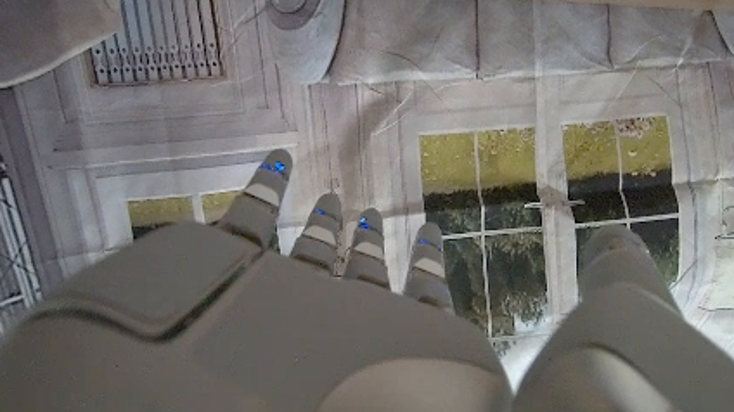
The spot at 115,191 is how far from the camera? Answer in mm. Roughly is fine. Leave out the unit.
454
Check whether the distance from the camera to the spot at 272,113 exceeds 900 mm. Return a boolean.
False
What distance is there between the spot at 115,191 and the spot at 367,108? Answer in mm. Roughly is fine. Leave out the unit.
302
How far is the spot at 622,11 from me, looking through this camera? Answer in mm. Roughly is fine. Leave out the unit.
479
camera to the spot at 80,154 distance pls
Answer in mm. Roughly is fine. Leave out the unit.
440
